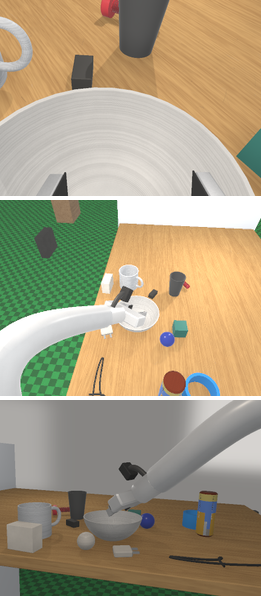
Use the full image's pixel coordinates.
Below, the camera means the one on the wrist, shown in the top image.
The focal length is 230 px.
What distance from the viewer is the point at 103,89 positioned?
172 millimetres

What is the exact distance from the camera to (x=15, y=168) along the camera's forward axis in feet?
0.492

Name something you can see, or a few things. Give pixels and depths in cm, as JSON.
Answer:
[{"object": "bowl", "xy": [105, 167], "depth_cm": 18.5}, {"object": "cup", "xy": [142, 5], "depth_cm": 25.0}]

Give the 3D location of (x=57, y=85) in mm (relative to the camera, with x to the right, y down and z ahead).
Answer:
(-82, -14, 254)

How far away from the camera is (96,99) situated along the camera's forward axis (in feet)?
0.572

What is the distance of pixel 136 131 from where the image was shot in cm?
18.4

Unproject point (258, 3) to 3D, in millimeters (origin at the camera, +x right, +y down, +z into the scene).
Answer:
(270, -198, 496)

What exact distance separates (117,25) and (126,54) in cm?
8.1

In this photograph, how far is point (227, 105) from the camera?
26.5 centimetres

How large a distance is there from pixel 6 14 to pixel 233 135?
1.166 ft

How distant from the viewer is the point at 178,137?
171 millimetres

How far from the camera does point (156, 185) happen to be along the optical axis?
0.578ft

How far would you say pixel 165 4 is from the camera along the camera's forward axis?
0.262m
